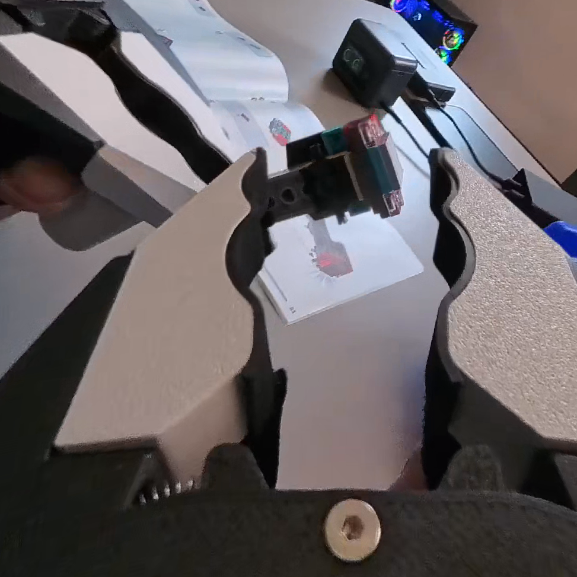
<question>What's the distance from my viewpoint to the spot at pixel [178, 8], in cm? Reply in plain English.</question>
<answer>The camera is separated from the spot at pixel [178, 8] by 42.0 cm.</answer>
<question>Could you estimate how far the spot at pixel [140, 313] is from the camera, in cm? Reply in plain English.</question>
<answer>The spot at pixel [140, 313] has a depth from the camera of 8.6 cm.</answer>
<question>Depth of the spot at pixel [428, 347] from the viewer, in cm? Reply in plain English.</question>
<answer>The distance between the lens and the spot at pixel [428, 347] is 29.5 cm.</answer>
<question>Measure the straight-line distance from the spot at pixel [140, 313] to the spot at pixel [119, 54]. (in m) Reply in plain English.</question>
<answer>The vector from the spot at pixel [140, 313] to the spot at pixel [119, 54] has a length of 0.126 m.</answer>
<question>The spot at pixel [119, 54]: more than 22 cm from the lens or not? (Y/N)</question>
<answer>N</answer>
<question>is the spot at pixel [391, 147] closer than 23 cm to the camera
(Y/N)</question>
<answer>Y</answer>
